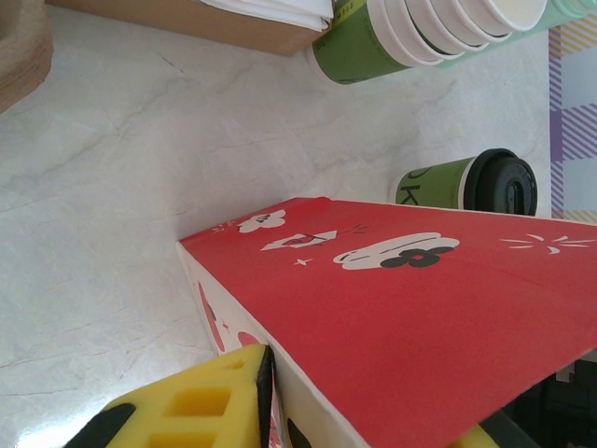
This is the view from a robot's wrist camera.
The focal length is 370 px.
Query: the depth at the takeout coffee at [438, 182]?
Result: 0.334 metres.
Query: Quick one: the point at [271, 105] nearer the lens than the desk at [141, 168]?
Result: No.
Query: Estimate depth: the point at [219, 220].
Result: 0.304 metres.
Query: Determine whether the point at [256, 70] is located at a distance greater than 0.1 metres from the camera.
Result: Yes.
